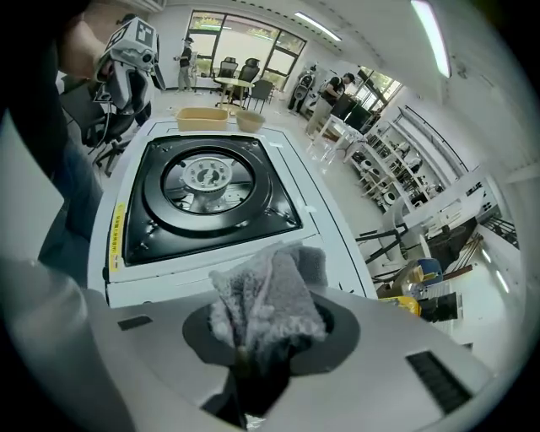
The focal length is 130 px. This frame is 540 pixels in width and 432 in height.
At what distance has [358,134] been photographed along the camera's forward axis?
2011 mm

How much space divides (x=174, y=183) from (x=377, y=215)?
3109 millimetres

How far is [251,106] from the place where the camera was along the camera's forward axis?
265.1 centimetres

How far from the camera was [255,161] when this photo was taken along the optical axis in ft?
0.683

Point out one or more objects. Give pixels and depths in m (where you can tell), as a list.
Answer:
- portable stove (207, 181): 0.165 m
- grey cloth (268, 296)

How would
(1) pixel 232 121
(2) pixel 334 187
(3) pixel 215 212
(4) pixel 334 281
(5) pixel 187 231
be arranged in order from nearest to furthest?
(5) pixel 187 231, (3) pixel 215 212, (4) pixel 334 281, (1) pixel 232 121, (2) pixel 334 187

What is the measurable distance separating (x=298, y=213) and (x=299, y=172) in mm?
248

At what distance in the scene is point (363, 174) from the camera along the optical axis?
8.487 feet

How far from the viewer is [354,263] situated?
287 mm

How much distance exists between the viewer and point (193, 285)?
10.5cm

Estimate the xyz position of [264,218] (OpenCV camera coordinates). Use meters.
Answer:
(-0.010, 0.002, 0.163)

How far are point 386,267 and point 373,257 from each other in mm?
1003

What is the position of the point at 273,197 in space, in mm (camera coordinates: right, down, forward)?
(2, -29, 184)

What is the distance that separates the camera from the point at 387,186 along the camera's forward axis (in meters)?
2.033

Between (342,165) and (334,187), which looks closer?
(334,187)

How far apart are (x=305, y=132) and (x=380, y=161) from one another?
203.8 cm

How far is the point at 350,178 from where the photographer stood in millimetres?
2526

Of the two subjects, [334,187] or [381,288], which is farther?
[334,187]
